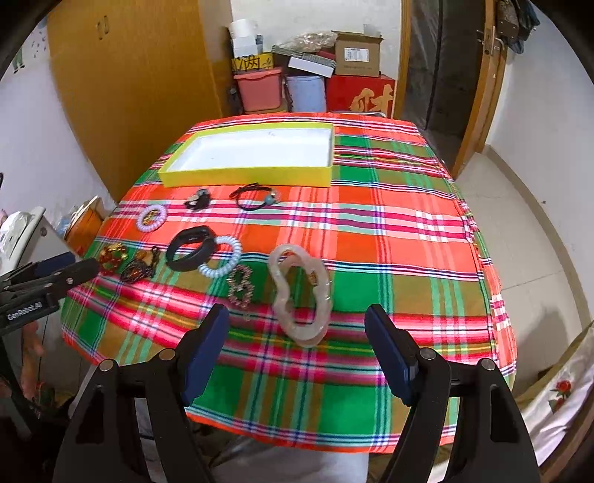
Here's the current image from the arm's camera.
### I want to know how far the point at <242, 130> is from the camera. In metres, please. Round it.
0.40 metres

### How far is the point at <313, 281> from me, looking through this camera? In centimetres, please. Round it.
19 centimetres

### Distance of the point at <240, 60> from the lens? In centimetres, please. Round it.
76 centimetres

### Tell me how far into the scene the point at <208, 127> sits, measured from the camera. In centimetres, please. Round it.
49 centimetres

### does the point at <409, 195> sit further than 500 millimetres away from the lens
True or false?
False

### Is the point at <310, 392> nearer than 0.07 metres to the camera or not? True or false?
False

